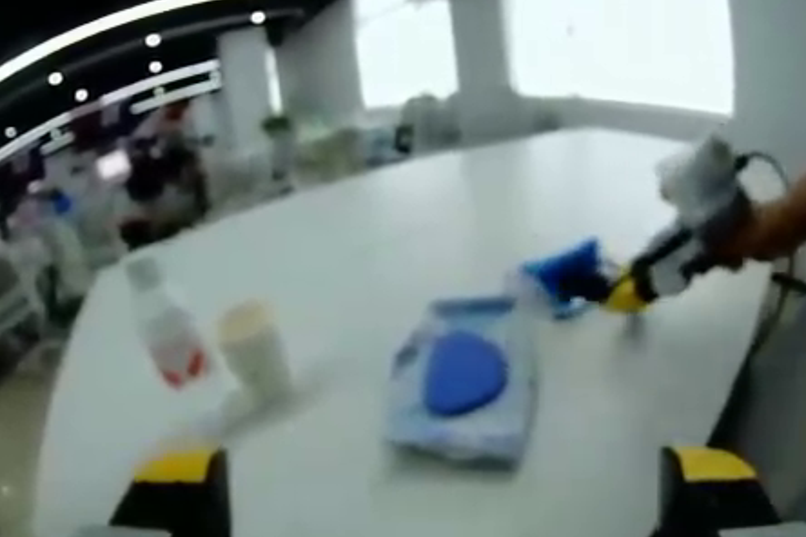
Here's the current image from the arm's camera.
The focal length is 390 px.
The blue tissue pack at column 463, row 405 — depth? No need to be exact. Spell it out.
Twelve inches.
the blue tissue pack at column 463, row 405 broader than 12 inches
No.
